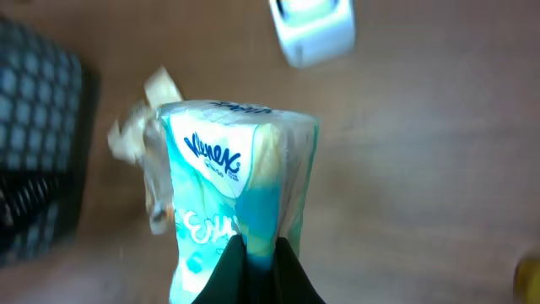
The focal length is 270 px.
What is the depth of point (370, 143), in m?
0.338
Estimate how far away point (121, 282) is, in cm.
44.0
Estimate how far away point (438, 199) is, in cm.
30.9
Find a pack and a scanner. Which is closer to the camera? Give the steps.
Pack: at (229, 170), depth ≈ 7.3 cm
Scanner: at (314, 29), depth ≈ 31.7 cm
Comparison: 7.3 < 31.7
Closer: pack
